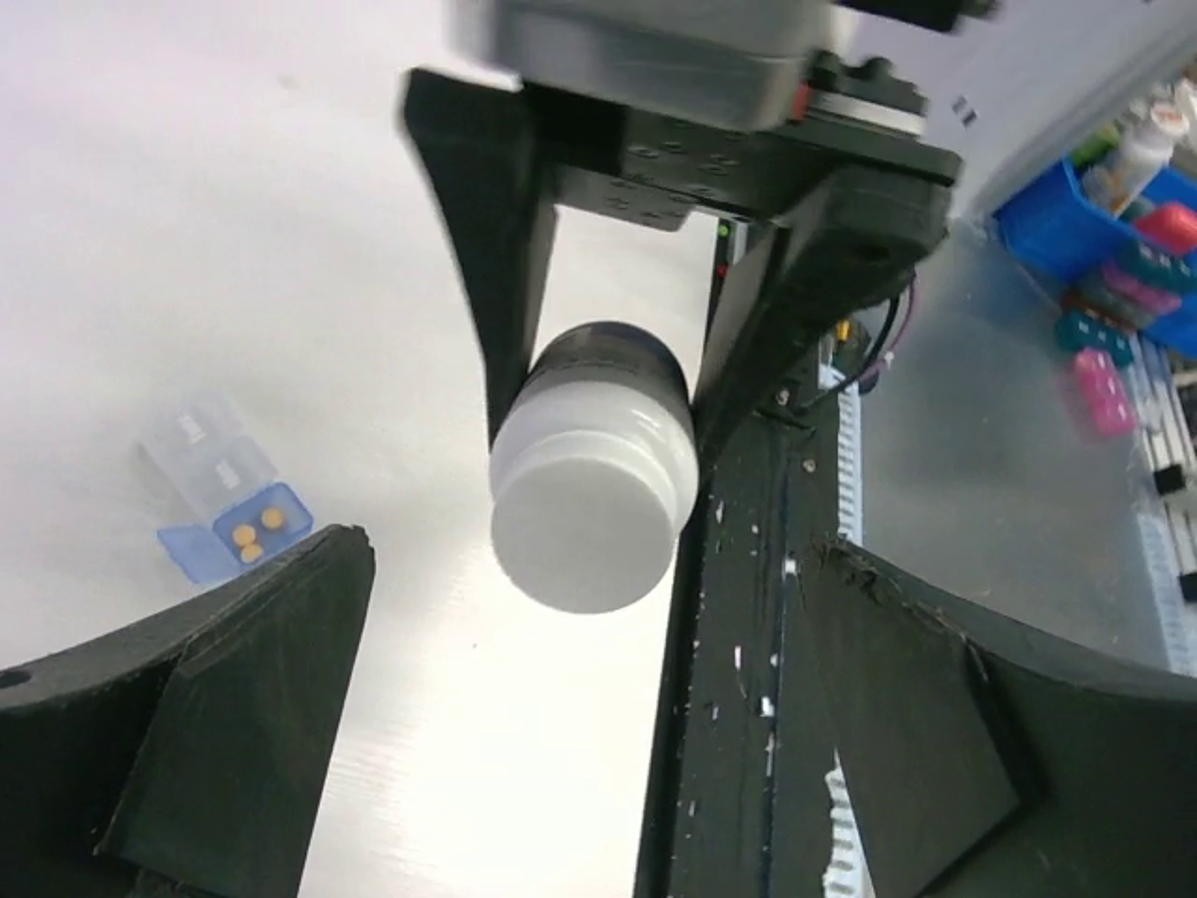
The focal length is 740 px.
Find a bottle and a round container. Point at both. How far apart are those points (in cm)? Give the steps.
Bottle: pixel (1111, 186), depth ≈ 74.3 cm
Round container: pixel (591, 453), depth ≈ 14.6 cm
Offset across the image ≈ 59.3 cm
Depth offset = 74.3 − 14.6 = 59.7 cm
Straight-line distance = √(offset across the image² + depth offset²) = √(59.3² + 59.7²) = 84.1 cm
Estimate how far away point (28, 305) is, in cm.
35.6
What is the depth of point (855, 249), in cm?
13.6
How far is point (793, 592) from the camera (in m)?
0.484
